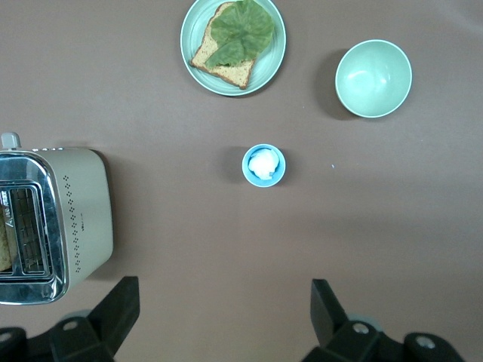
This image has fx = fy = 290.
For the fingers to point straight at the sky-blue cup at (250, 176), how much horizontal and vertical travel is needed, in millimetres? Leave out the unit. Count right and down as positive.
+23, -41
In the approach direction, what's the distance between the fingertips and the sky-blue cup at (250, 176), in millimetres? Leave out the unit.
400
